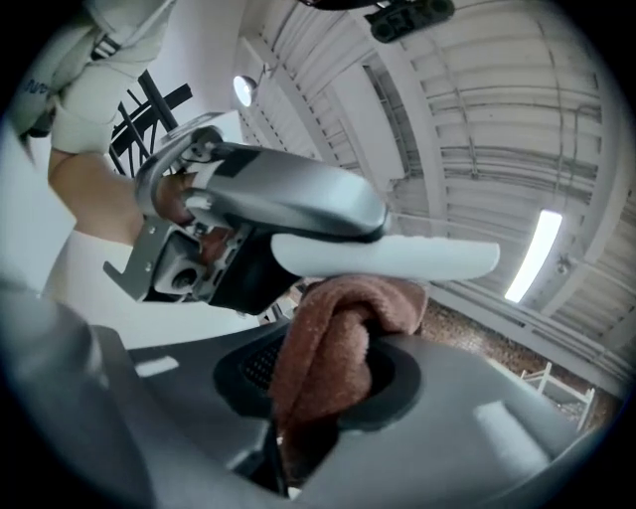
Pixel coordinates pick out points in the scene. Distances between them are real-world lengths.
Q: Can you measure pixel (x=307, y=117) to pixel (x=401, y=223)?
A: 261.1 cm
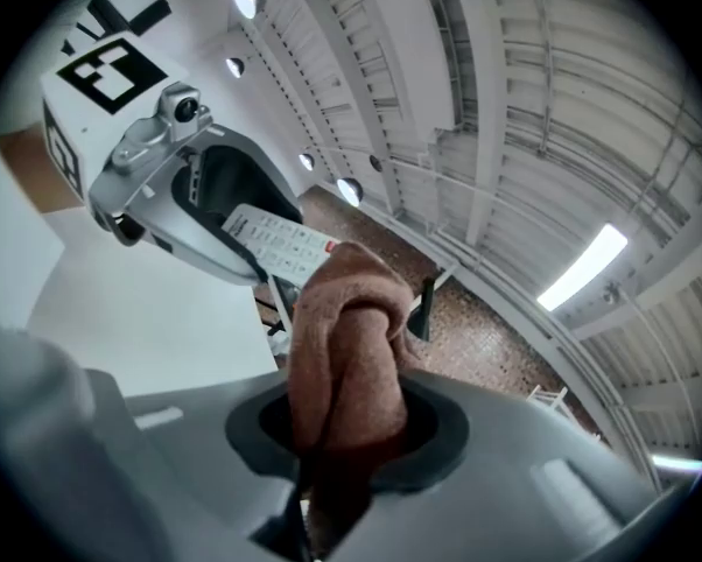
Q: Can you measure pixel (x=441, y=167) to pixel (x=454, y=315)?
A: 210.3 cm
